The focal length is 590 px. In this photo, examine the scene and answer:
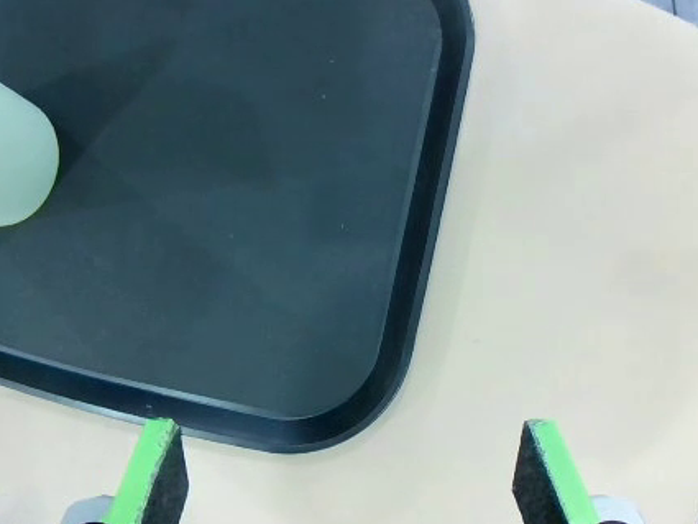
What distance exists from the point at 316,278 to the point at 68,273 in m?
0.128

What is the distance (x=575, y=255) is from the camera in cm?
30.3

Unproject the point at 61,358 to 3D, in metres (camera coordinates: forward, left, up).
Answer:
(0.283, 0.150, -0.051)

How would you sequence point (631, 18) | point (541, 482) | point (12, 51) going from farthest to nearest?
point (631, 18), point (12, 51), point (541, 482)

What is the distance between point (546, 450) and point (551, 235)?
7.88 inches

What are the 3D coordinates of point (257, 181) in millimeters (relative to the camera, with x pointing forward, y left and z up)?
(285, 45, 39)

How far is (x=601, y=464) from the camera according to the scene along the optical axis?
31.2 centimetres

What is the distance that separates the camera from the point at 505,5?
293mm

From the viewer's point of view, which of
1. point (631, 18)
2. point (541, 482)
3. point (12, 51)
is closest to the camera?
point (541, 482)

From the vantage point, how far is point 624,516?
0.103 metres

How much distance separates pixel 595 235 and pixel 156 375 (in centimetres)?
24.2

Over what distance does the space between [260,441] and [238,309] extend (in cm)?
6.6

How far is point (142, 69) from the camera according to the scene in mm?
278

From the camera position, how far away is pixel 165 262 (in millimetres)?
284

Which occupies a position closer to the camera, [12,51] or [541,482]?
[541,482]

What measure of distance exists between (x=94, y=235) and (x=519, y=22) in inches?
9.81

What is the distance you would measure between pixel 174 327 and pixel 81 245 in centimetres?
6.4

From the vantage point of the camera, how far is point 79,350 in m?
0.284

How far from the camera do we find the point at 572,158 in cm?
30.0

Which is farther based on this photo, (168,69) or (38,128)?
(168,69)

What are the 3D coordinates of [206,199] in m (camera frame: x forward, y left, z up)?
(0.284, 0.070, 0.030)

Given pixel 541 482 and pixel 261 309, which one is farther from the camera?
pixel 261 309

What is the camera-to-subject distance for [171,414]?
28.1cm
